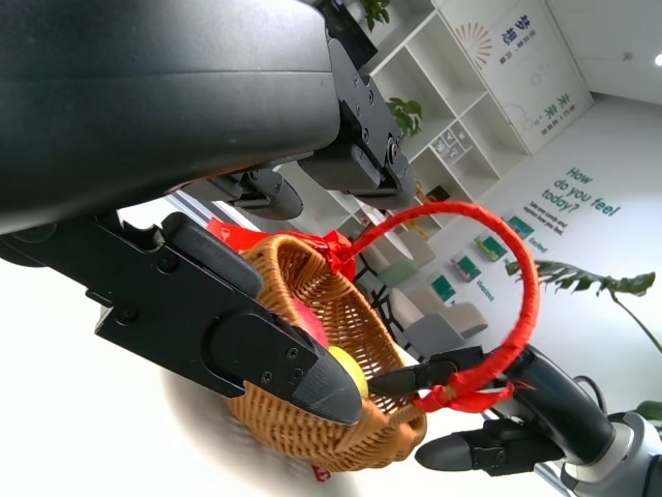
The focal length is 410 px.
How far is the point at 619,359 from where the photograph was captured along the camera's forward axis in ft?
8.141

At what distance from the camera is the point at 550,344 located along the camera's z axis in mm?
2816

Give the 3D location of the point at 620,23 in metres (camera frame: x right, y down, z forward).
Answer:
(2.000, -1.589, 2.863)

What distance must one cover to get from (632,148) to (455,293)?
1.788 m

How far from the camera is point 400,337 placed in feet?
11.163

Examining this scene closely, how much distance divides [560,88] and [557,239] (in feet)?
4.739

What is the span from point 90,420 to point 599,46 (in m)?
4.057

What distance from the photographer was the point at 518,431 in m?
0.278

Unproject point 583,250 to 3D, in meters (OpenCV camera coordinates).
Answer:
(1.829, 0.012, 3.010)

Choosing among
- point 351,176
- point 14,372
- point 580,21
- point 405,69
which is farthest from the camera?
point 405,69

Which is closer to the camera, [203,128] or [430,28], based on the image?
[203,128]

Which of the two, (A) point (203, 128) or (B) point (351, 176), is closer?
(A) point (203, 128)

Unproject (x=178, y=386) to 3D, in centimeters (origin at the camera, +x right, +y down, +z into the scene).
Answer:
(-10.3, 9.0, 26.5)

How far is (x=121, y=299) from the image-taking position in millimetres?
81

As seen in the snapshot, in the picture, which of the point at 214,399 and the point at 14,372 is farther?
the point at 214,399

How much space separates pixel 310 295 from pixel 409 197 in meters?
0.239

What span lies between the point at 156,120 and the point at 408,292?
12.759ft

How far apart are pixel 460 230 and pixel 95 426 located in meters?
4.022

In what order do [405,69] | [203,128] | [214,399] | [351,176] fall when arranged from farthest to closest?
1. [405,69]
2. [214,399]
3. [351,176]
4. [203,128]

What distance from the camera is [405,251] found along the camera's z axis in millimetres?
3389

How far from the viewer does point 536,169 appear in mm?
3747

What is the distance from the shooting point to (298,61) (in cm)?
8.2

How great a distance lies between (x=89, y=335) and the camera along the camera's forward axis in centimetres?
24.0
